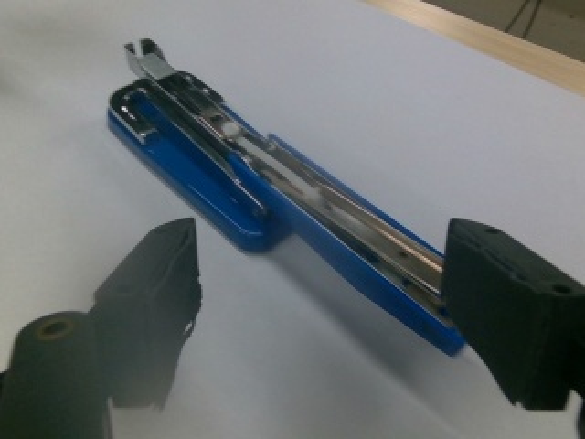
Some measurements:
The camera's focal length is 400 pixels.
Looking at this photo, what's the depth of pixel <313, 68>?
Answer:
Around 27.6cm.
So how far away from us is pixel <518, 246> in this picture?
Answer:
Around 8.2cm.
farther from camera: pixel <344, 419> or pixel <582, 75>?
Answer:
Pixel <582, 75>.
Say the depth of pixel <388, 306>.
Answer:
Around 13.6cm.
